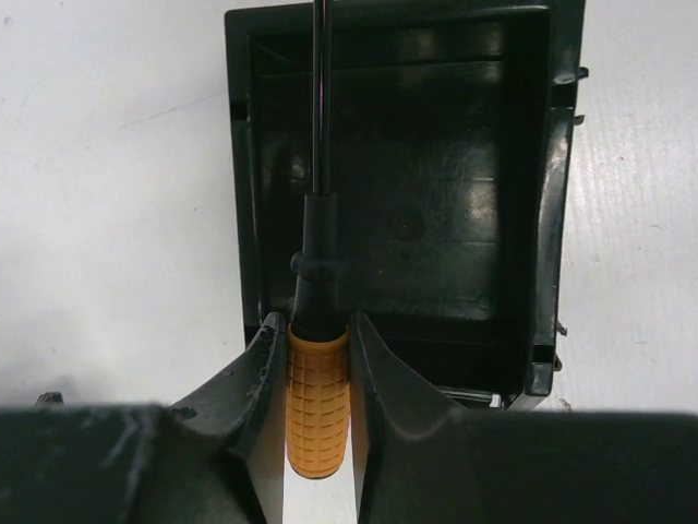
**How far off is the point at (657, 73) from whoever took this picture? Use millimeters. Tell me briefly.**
The z-distance from the camera to the point at (657, 73) is 215 mm.

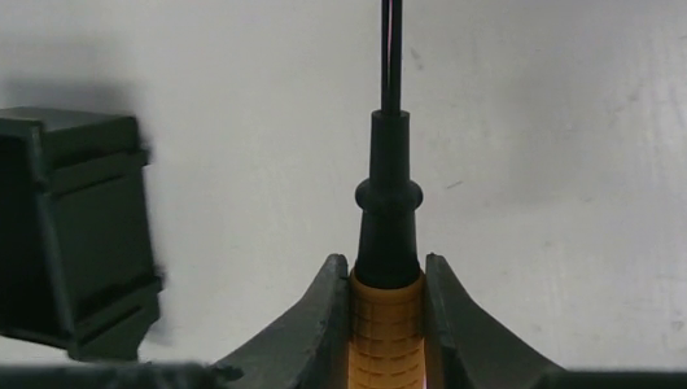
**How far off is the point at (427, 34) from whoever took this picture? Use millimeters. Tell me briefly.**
The z-distance from the camera to the point at (427, 34) is 279 mm.

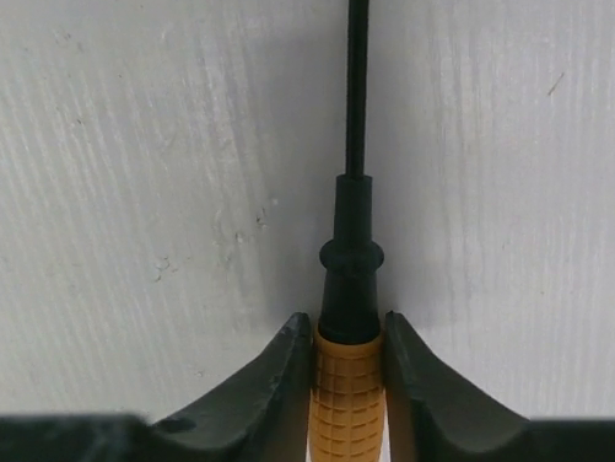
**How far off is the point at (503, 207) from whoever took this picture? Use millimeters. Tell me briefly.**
The z-distance from the camera to the point at (503, 207) is 135 mm.

